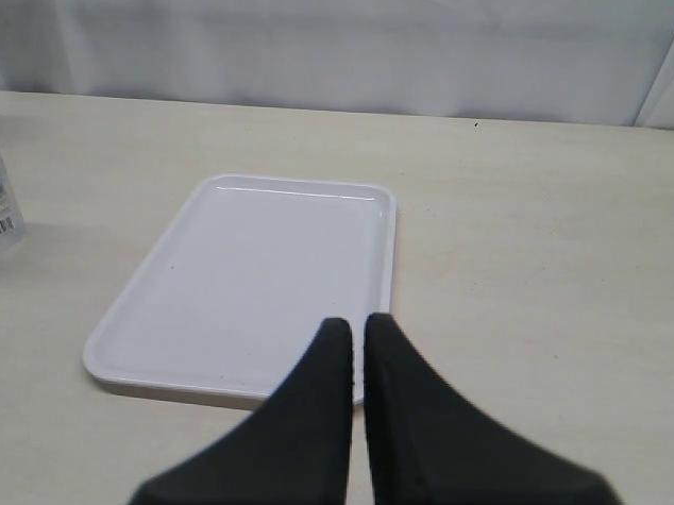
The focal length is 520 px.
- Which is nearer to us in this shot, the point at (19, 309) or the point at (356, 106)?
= point at (19, 309)
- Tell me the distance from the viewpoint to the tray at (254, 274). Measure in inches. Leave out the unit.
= 16.9
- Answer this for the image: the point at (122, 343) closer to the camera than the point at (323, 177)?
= Yes.
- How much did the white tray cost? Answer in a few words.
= Can't tell from the photo.
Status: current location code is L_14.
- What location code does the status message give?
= The location code is L_14.
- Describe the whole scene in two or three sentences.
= An empty white tray with rounded corners lies on a pale wooden surface, with a whitish-grey backdrop behind it. Two dark gripper fingers reach in from the bottom of the view. Part of a light grey object is visible at the left edge.
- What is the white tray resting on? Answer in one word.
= Table
